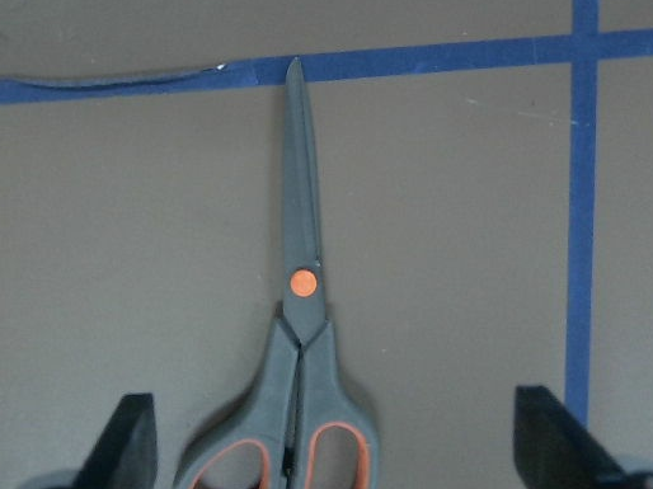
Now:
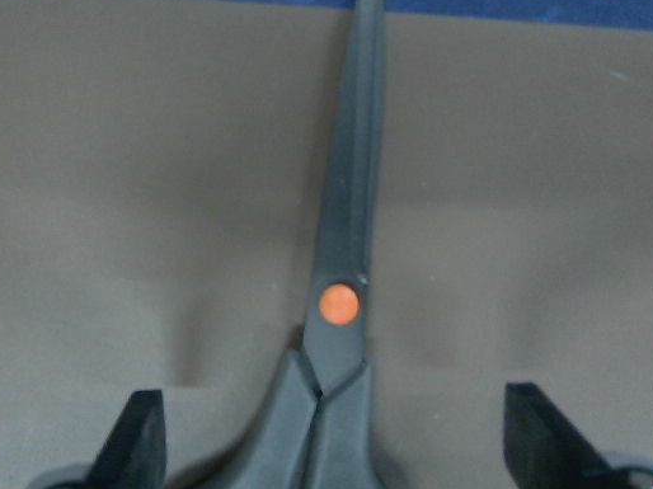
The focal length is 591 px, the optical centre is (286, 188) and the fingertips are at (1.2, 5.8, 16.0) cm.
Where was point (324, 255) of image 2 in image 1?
[289, 252]
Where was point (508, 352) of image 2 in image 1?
[427, 300]
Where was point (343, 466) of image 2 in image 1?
[322, 391]
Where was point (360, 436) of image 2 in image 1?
[330, 369]
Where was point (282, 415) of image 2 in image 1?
[276, 363]
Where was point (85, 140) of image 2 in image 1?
[116, 197]
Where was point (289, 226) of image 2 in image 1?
[262, 235]
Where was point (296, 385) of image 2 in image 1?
[283, 342]
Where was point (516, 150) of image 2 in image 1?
[410, 160]
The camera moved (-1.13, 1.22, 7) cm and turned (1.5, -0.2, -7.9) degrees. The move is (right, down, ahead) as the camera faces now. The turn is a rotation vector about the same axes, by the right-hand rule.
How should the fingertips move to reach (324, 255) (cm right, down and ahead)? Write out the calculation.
Match in image 1: (289, 252)
Lens distortion: small
Corrected for the turn = (289, 252) rotated by (-1.5, 0.2, 7.9) degrees = (281, 268)
Disparity in x = 281 - 324 = -43 px
Pixels from centre = 281 - 286 = -5 px
Depth = (focal length * move right - pixels from centre * move ahead) / disparity = (591 * (-1.13) - (-5) * 7) / (-43) = (-667.83 - (-35)) / (-43) = -632.83 / (-43) = 14.7 cm
Right of the camera = (x - centre x) * depth / focal length = (324 - 286) * 14.7 / 591 = 0.9 cm
Down from the camera = (y - centre y) * depth / focal length = (255 - 188) * 14.7 / 591 = 1.7 cm
Offset = (right, down, depth) - fingertips = (0.9, 1.7, 14.7) - (1.2, 5.8, 16.0) = (-0.3, -4.1, -1.3) cm
If I closed now, would that point be between the fingertips? no
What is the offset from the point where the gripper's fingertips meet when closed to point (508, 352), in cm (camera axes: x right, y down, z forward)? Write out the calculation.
Match in image 1: (427, 300)
Lens distortion: small
Corrected for the turn = (427, 300) rotated by (-1.5, 0.2, 7.9) degrees = (412, 335)
Disparity in x = 412 - 508 = -96 px
Pixels from centre = 412 - 286 = 126 px
Depth = (focal length * move right - pixels from centre * move ahead) / disparity = (591 * (-1.13) - 126 * 7) / (-96) = (-667.83 - 882) / (-96) = -1549.83 / (-96) = 16.1 cm
Right of the camera = (x - centre x) * depth / focal length = (508 - 286) * 16.1 / 591 = 6.0 cm
Down from the camera = (y - centre y) * depth / focal length = (352 - 188) * 16.1 / 591 = 4.5 cm
Offset = (right, down, depth) - fingertips = (6.0, 4.5, 16.1) - (1.2, 5.8, 16.0) = (4.8, -1.3, 0.1) cm
If I closed now, would that point be between the fingertips? maybe
